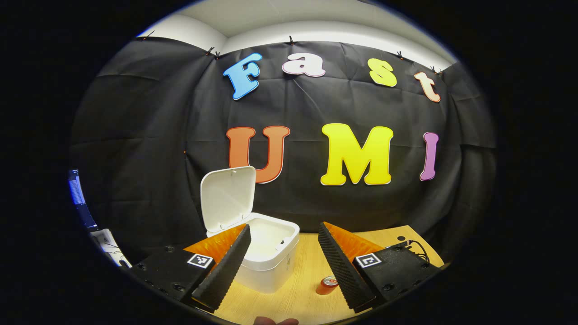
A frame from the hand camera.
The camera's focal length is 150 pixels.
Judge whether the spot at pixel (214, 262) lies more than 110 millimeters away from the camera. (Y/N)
N.

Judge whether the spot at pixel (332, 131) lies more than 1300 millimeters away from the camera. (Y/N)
N.

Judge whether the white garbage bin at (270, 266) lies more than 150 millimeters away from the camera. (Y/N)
Y.

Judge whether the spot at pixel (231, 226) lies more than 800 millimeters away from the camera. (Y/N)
N.

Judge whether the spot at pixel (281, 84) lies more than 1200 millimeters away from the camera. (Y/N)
N.

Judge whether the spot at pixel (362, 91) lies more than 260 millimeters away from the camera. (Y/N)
Y.

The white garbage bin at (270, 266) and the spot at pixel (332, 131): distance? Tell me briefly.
Best guess: 575 millimeters.

